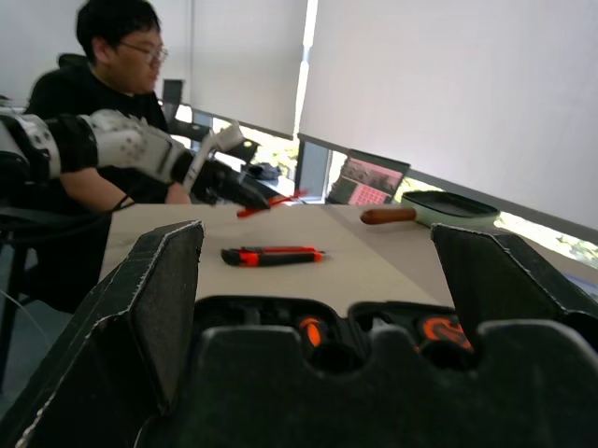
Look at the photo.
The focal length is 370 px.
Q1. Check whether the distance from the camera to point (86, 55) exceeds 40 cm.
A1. yes

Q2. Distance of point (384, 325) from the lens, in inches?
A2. The depth is 14.1 in.

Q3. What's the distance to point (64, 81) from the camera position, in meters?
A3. Looks like 0.893 m.

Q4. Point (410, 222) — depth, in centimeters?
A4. Its depth is about 74.4 cm.

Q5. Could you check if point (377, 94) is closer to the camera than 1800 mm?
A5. yes

